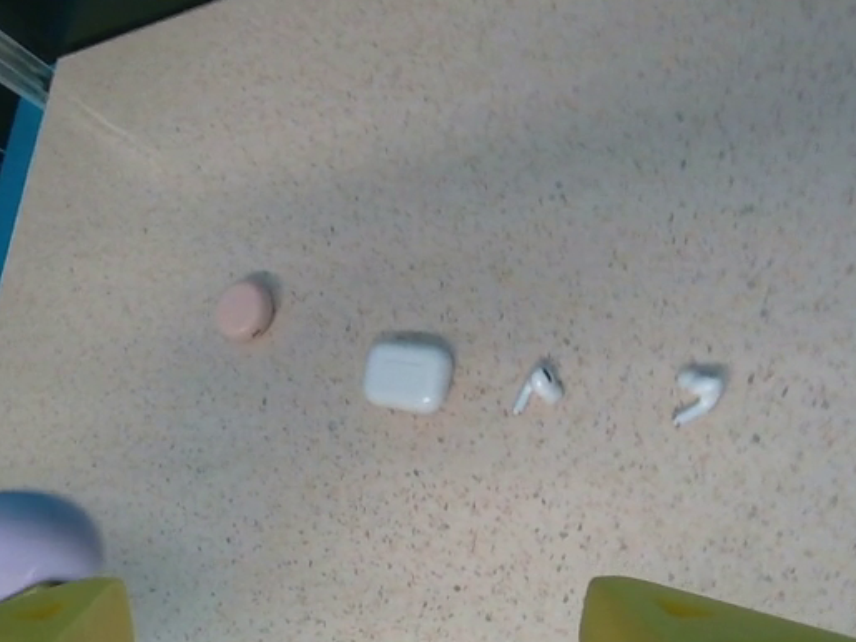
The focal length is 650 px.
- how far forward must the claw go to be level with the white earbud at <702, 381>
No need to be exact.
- 24 centimeters.
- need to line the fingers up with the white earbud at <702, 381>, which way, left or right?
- Right.
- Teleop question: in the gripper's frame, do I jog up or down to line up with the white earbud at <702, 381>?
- Down.
